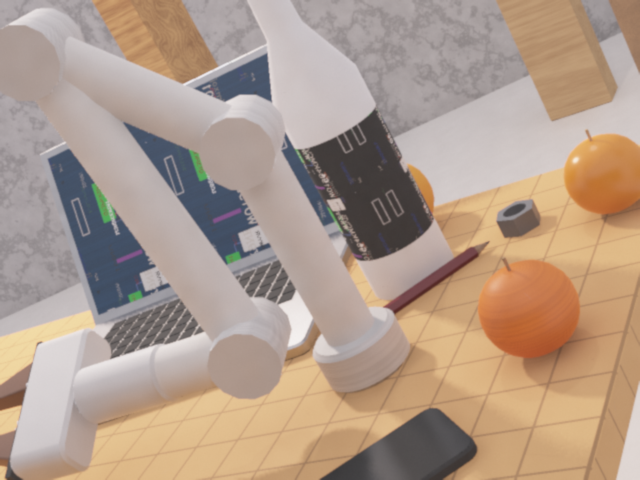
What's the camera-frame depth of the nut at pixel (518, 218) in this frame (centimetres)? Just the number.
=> 86.3
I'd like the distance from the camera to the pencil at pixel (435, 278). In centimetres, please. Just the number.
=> 85.9
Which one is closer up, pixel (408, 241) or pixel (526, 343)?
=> pixel (526, 343)
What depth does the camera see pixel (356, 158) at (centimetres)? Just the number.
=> 83.3
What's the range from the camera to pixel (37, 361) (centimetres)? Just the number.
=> 82.9
